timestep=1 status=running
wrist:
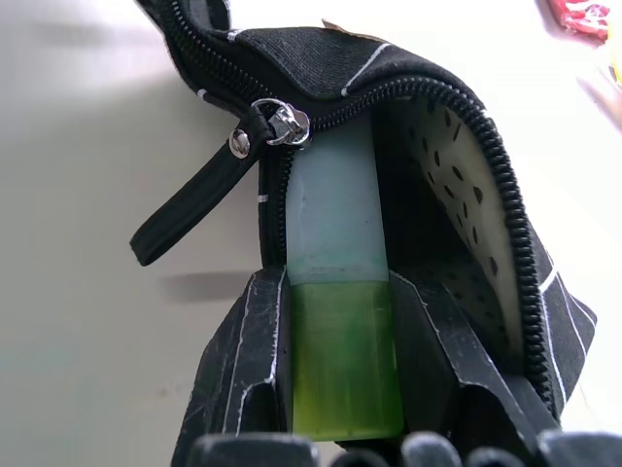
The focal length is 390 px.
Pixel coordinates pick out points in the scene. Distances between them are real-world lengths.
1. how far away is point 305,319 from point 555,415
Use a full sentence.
The vector from point 555,415 to point 305,319 has a length of 2.0 inches.
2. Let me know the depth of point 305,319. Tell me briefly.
The distance from the camera to point 305,319 is 3.5 inches.
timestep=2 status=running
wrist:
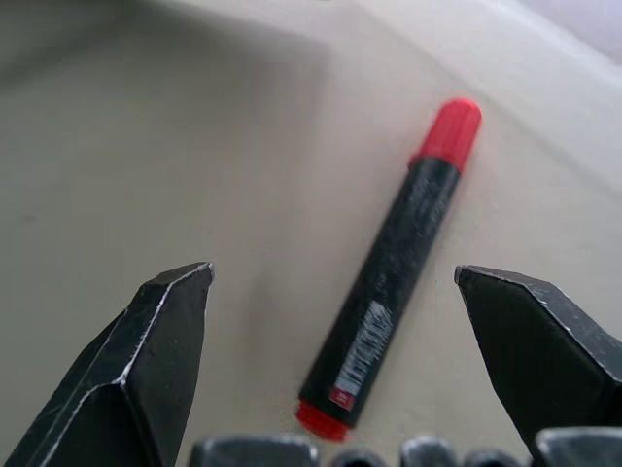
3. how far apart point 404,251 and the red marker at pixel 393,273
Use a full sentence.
The real-world distance between point 404,251 and the red marker at pixel 393,273 is approximately 0.4 inches.
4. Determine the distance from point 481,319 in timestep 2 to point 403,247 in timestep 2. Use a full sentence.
A straight line from point 481,319 in timestep 2 to point 403,247 in timestep 2 would be 1.9 inches long.
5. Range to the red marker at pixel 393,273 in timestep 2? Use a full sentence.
The red marker at pixel 393,273 in timestep 2 is at a depth of 5.1 inches.
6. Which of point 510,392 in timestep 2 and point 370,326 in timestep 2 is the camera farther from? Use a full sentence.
Ranking point 510,392 in timestep 2 and point 370,326 in timestep 2 by depth, the farther comes out as point 370,326 in timestep 2.
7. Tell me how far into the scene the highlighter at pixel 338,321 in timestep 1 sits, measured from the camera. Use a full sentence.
Relative to the camera, the highlighter at pixel 338,321 in timestep 1 sits at a depth of 3.5 inches.
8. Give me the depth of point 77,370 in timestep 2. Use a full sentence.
The range from the camera to point 77,370 in timestep 2 is 2.3 inches.
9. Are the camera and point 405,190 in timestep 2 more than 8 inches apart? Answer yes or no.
No.
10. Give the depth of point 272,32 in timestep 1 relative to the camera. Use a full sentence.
From the lens, point 272,32 in timestep 1 is about 3.7 inches away.
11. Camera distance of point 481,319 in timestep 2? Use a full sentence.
The camera is separated from point 481,319 in timestep 2 by 3.5 inches.
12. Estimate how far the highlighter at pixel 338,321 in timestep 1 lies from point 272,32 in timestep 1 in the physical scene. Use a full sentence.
The Euclidean distance from point 272,32 in timestep 1 to the highlighter at pixel 338,321 in timestep 1 measures 2.9 inches.
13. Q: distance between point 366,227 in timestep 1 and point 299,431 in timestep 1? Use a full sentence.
Going straight from point 366,227 in timestep 1 to point 299,431 in timestep 1 covers 1.9 inches.
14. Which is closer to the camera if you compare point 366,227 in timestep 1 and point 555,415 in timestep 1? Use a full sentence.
Checking point 366,227 in timestep 1 against point 555,415 in timestep 1, the one with less depth is point 555,415 in timestep 1.
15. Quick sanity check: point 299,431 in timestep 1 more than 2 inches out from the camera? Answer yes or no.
Yes.
